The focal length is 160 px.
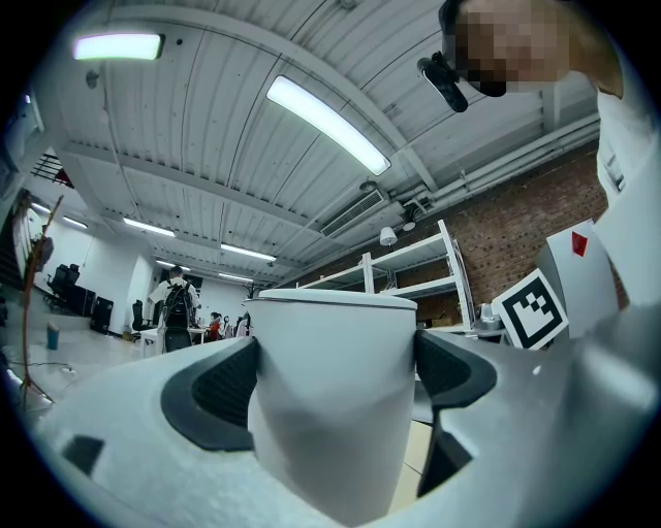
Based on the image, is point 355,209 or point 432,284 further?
point 355,209

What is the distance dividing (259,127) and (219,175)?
969mm

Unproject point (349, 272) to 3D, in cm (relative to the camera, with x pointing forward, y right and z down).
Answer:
(225.4, 23.0, 14.0)

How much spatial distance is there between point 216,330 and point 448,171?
5.424 m

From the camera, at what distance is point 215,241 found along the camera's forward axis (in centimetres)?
329.9

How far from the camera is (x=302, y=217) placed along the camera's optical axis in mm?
2655

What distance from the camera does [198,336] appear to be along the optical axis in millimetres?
2826

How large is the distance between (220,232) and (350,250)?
2855 mm

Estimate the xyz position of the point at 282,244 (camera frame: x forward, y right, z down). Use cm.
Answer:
(360.5, -122.5, -43.9)

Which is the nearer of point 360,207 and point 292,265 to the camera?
point 360,207

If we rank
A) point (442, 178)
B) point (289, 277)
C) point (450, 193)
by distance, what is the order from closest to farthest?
point (450, 193), point (442, 178), point (289, 277)

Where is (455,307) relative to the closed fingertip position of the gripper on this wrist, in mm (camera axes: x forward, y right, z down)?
(1437, 1449, 481)

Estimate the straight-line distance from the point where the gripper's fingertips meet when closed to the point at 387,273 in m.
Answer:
2.344

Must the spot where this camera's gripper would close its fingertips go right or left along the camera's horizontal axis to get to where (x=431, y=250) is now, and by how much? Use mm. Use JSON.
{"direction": "right", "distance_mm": 1091}

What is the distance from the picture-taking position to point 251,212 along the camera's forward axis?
98.99 inches

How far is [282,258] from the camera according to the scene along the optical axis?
428.6 centimetres

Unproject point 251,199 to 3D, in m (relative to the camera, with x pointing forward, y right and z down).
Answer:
(2.112, -1.249, -0.971)

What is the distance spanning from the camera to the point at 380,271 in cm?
225.4

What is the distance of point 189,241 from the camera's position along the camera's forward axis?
289.0 centimetres

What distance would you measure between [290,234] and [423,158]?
270.8 cm

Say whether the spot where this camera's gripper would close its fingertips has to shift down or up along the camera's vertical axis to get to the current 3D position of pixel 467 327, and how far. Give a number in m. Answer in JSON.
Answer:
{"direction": "down", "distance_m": 0.453}

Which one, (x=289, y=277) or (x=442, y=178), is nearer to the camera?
(x=442, y=178)

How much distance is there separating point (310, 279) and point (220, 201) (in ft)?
9.209

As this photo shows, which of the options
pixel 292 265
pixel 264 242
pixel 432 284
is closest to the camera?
pixel 432 284

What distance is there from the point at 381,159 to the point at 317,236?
2.245 meters

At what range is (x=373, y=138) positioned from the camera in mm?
1404

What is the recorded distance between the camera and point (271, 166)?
1.714 m
